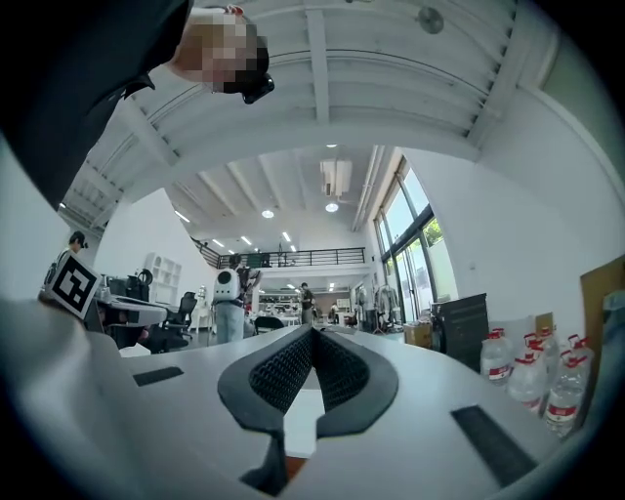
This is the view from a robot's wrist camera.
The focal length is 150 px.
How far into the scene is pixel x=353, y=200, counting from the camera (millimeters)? Around 5791 millimeters.
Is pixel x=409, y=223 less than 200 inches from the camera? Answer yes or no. Yes.
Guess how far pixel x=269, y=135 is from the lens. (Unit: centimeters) Around 112.1 centimeters.
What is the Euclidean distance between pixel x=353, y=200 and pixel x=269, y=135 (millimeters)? Around 5193 millimeters.
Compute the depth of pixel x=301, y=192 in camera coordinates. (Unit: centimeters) Around 595.5 centimeters.
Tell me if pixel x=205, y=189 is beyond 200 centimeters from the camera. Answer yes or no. Yes.
